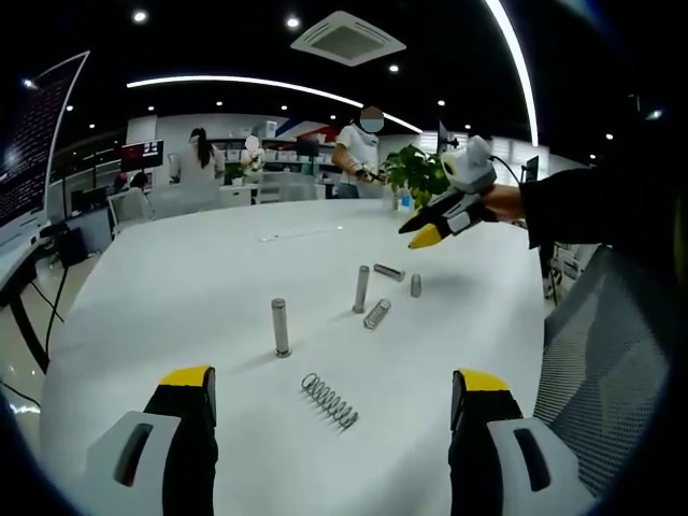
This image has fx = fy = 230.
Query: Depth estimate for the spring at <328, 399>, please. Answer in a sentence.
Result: The depth is 160 millimeters.
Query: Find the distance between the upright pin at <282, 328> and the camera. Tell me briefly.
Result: 188 millimeters or so.
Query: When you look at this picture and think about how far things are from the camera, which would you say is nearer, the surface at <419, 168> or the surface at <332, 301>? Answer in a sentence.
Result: The surface at <332, 301> is closest.
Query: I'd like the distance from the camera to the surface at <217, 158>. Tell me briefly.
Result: Estimated at 2004 millimeters.
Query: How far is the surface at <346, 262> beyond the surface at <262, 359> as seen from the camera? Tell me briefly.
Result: About 240 millimeters further away.
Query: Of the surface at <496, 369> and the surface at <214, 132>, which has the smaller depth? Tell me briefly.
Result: Closer: the surface at <496, 369>
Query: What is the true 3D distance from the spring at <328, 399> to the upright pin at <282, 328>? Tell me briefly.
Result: Straight line: 72 millimeters.
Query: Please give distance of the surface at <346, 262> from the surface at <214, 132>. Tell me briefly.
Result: About 5648 millimeters, straight-line.
